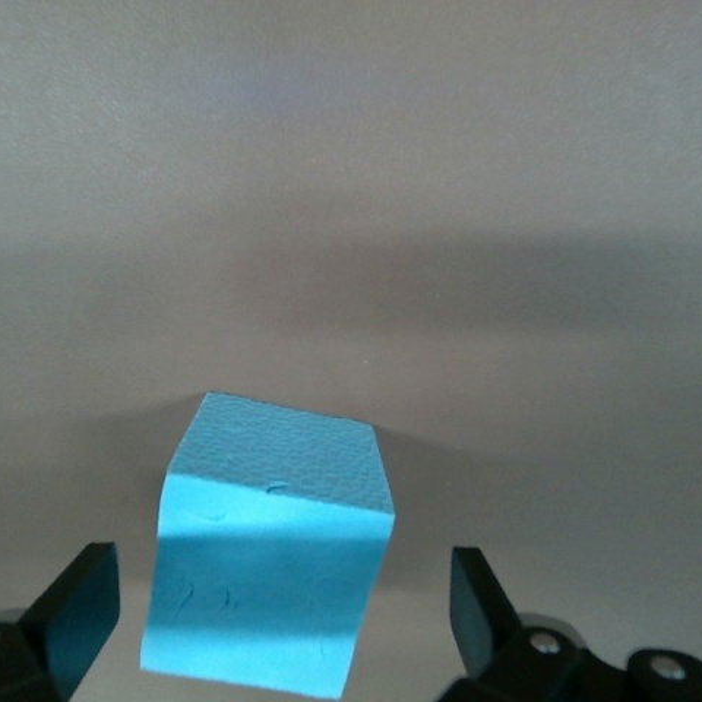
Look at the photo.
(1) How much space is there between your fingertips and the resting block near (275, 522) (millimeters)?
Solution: 28 millimeters
